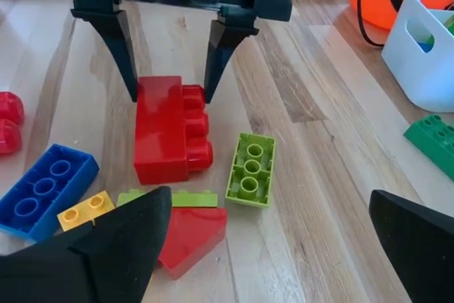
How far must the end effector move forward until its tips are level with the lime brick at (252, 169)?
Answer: About 103 millimetres.
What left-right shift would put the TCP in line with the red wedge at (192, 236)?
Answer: Left 44 millimetres.
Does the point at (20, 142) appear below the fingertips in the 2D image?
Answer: No.
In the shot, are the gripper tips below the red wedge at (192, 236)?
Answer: No.
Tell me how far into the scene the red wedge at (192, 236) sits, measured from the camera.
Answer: About 166 millimetres.
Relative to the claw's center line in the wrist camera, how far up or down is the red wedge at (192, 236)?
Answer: Down 50 millimetres.
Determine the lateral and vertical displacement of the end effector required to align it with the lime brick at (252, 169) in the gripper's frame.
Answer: Left 6 millimetres; down 33 millimetres.
